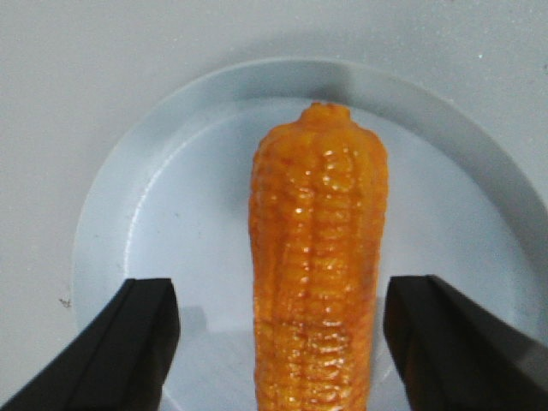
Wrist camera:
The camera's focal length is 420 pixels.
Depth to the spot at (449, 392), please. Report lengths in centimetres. ~7.5 centimetres
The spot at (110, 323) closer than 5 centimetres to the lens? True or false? False
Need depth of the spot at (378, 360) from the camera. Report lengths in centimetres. ~16.7 centimetres
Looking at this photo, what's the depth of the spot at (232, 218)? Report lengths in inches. ~6.8 inches
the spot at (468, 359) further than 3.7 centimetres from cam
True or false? True
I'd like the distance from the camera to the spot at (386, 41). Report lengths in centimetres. ~15.0 centimetres
